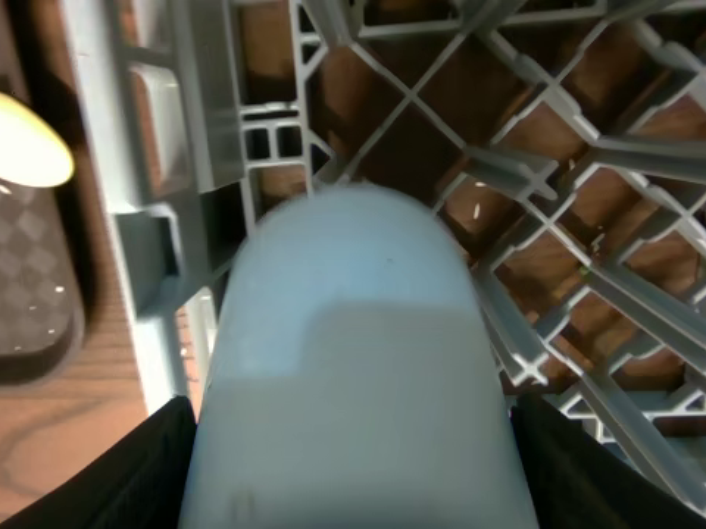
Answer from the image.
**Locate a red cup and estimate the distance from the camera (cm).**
I can't tell, because I don't see any red cup.

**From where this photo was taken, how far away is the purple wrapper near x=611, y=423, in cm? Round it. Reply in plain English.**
The camera can't see the purple wrapper from here.

